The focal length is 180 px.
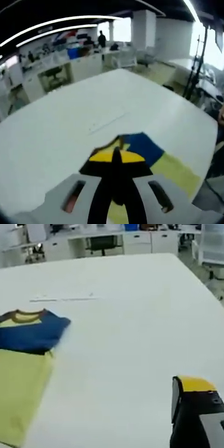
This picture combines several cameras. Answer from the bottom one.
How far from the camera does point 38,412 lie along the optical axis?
298 mm

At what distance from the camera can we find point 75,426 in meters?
0.281

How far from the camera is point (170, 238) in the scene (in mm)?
2139

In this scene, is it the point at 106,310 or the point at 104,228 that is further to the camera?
the point at 104,228

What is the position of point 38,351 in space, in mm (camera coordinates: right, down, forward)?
(-181, 45, 423)

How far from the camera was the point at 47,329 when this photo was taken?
1.614 feet

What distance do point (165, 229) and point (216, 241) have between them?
2.651ft

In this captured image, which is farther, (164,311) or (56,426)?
(164,311)

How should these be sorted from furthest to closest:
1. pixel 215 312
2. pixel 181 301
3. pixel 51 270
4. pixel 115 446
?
pixel 51 270, pixel 181 301, pixel 215 312, pixel 115 446

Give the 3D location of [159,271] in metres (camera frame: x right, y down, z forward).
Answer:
(0.243, -0.301, 0.820)

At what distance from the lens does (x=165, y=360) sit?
0.392 meters

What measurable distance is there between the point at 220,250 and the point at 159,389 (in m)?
2.095

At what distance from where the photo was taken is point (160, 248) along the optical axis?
2222mm

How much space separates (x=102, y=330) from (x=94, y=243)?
3.090m

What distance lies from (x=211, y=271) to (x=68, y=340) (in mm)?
2355

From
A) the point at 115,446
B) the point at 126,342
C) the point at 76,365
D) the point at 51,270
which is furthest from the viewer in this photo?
the point at 51,270

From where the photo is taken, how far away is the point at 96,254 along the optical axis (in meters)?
3.333

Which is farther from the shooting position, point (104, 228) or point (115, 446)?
point (104, 228)

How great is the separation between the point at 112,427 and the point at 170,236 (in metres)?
2.510

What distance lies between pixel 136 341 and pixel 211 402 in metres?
0.366

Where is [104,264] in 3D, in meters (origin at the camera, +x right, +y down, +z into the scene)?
(-0.036, -0.416, 0.987)

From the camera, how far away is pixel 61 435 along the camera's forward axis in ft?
0.872

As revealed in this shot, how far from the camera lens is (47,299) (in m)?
0.668
